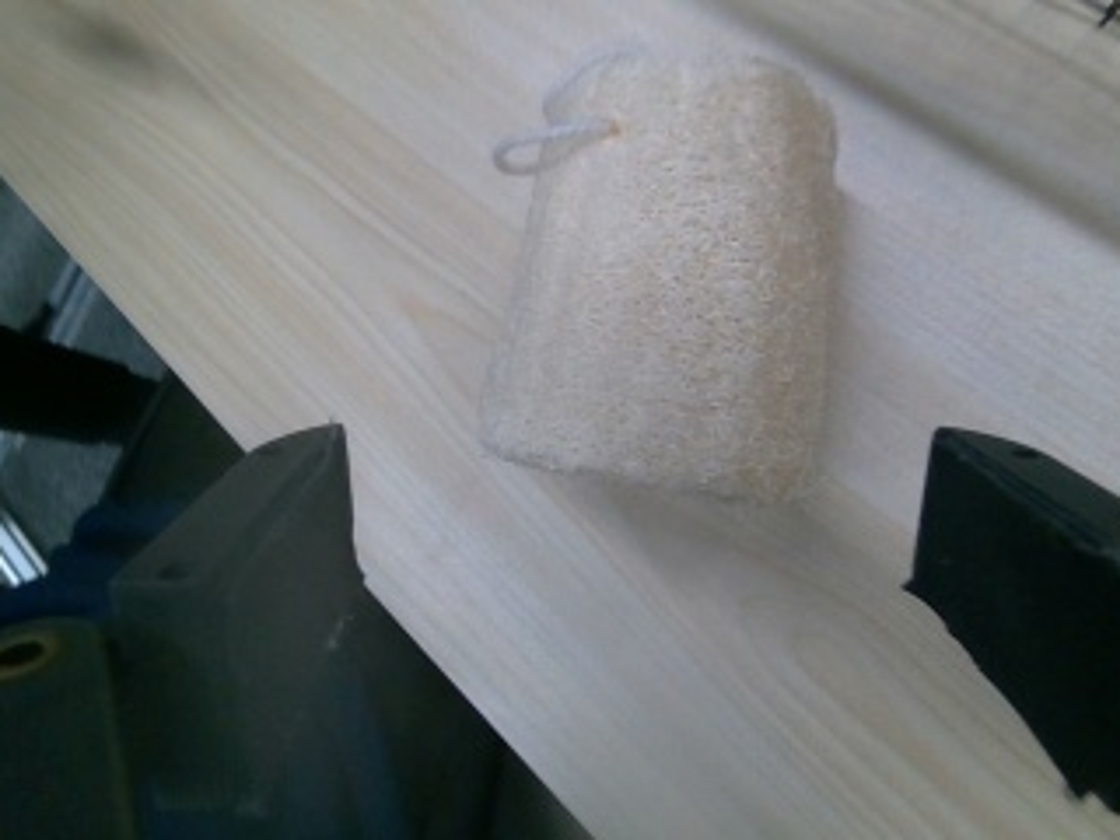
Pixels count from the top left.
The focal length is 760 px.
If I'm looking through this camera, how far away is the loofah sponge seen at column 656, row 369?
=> The camera is 127 mm from the loofah sponge seen at column 656, row 369.
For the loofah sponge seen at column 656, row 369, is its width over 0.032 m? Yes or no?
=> Yes
